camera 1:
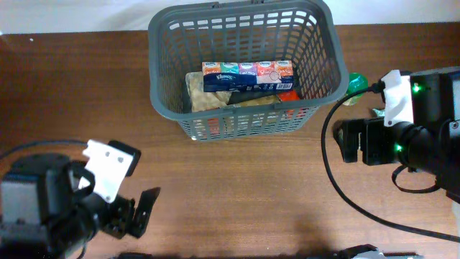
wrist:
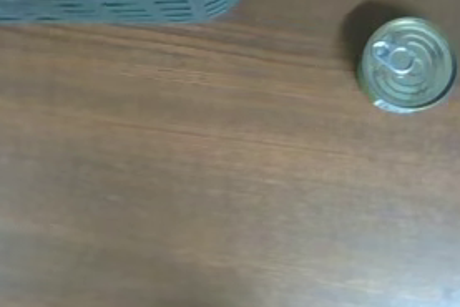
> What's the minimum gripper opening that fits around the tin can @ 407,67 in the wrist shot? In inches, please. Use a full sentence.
The tin can @ 407,67 in the wrist shot is roughly 3.0 inches across.
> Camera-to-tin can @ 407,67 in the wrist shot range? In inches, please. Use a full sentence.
Along the camera's viewing axis, the tin can @ 407,67 in the wrist shot is 17.2 inches out.
